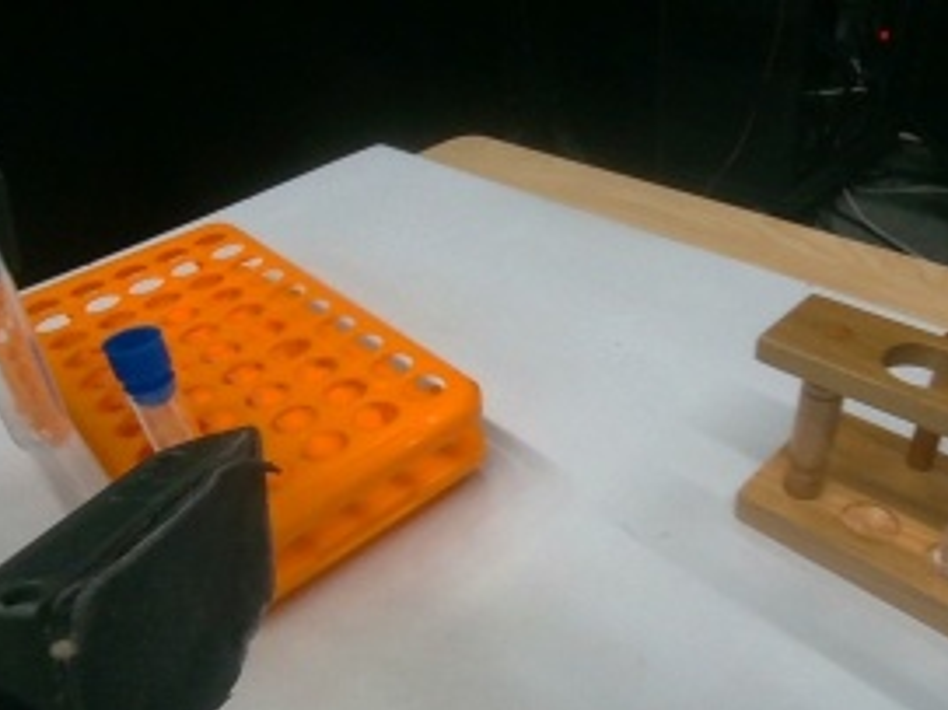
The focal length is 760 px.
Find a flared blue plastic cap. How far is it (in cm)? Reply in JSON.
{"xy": [134, 348], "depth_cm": 20.9}
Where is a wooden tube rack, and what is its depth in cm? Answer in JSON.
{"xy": [851, 498], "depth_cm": 27.9}
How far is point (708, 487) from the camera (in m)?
0.31
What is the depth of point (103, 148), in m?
1.02
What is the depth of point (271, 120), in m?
1.23
